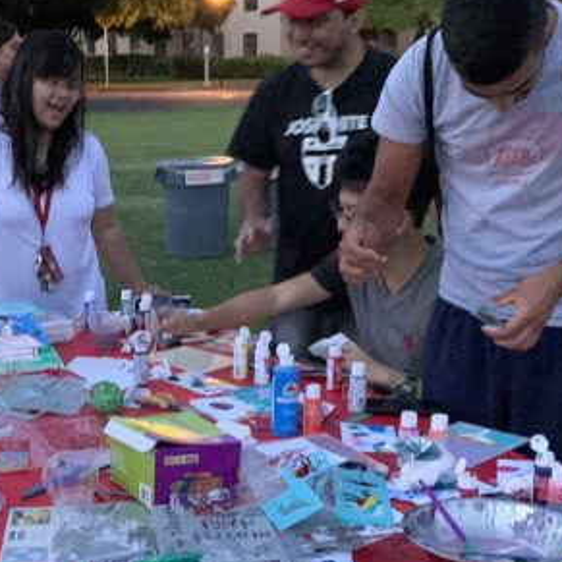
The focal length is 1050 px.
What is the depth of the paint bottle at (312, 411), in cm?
247.7
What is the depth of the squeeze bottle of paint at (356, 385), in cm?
256.6
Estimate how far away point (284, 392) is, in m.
2.455
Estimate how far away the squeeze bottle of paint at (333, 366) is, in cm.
275.4
